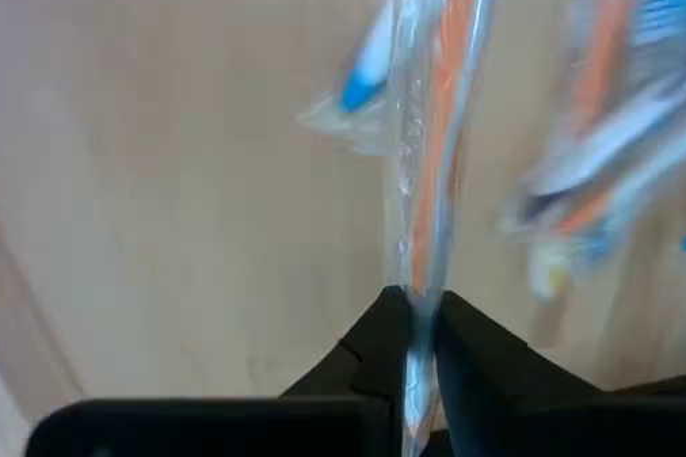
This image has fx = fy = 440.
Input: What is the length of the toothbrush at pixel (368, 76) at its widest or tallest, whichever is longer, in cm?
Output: 3.1
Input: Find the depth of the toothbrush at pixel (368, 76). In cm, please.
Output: 14.2
